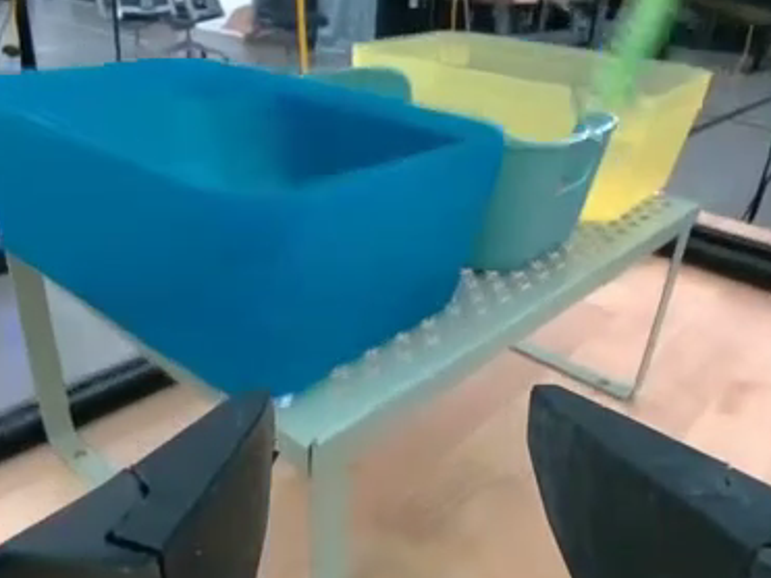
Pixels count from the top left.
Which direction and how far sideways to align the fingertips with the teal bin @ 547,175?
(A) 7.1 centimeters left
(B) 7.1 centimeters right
B
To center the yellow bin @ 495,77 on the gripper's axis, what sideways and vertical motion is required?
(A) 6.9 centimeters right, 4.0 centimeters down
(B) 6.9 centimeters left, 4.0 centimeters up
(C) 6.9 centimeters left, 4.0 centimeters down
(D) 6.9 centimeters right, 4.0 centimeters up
D
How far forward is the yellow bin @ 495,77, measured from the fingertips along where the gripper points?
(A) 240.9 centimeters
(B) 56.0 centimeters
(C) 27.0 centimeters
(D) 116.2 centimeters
C
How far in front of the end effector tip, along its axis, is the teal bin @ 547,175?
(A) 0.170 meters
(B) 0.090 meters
A
